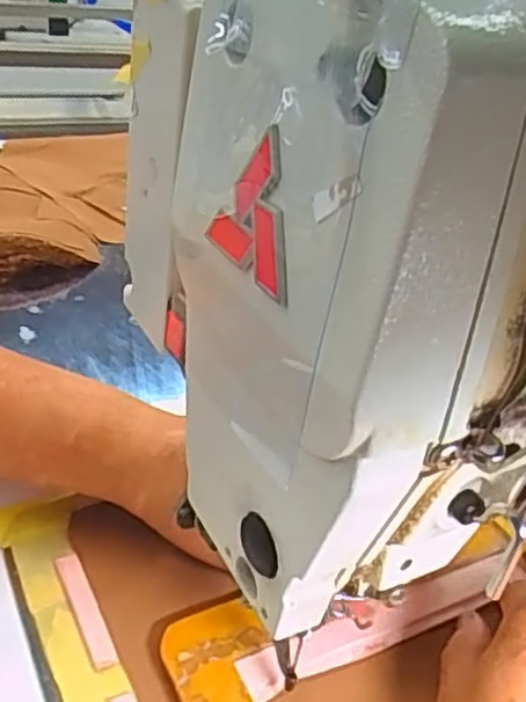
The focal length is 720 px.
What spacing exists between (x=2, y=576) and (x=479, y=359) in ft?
0.81

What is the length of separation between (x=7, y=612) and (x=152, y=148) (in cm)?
20.1

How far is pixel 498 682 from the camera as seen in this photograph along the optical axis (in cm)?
23.9

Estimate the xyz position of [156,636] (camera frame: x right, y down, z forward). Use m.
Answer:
(-0.044, 0.117, 0.298)

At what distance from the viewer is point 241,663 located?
0.29 meters

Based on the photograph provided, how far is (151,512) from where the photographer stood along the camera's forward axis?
31.4 cm

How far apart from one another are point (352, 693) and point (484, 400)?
177 mm

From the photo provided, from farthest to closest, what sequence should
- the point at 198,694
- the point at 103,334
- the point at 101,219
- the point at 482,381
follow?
the point at 101,219
the point at 103,334
the point at 198,694
the point at 482,381

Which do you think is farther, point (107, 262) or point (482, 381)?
point (107, 262)

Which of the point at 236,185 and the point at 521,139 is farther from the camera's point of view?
the point at 236,185

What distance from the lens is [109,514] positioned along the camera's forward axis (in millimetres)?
345

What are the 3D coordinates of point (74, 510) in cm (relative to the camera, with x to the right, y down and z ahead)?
(-9.1, 7.7, 34.7)

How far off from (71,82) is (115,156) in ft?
1.22

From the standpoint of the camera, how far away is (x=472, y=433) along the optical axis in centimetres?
17.0

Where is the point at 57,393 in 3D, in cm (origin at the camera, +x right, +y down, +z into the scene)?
(-9.1, 1.9, 31.5)

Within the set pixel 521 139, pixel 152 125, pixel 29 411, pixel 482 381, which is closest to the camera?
pixel 521 139

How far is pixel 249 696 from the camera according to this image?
279 millimetres

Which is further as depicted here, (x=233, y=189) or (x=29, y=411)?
(x=29, y=411)

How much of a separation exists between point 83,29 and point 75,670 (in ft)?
6.42

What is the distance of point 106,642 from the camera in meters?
0.29

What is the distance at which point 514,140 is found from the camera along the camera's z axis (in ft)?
0.42

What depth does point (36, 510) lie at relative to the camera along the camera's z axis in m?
0.35

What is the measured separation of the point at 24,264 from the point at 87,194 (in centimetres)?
19.1
